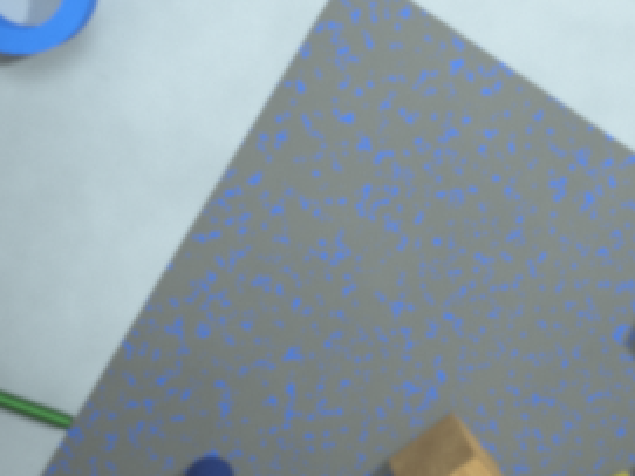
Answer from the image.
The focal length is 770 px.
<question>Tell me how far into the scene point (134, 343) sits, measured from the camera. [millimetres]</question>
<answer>~319 mm</answer>
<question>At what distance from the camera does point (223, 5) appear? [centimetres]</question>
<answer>~27.9 cm</answer>
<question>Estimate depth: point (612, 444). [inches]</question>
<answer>~14.2 in</answer>
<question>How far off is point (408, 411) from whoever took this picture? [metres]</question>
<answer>~0.344 m</answer>
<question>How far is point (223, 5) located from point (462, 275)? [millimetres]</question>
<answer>~146 mm</answer>
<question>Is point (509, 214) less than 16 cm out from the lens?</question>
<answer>no</answer>
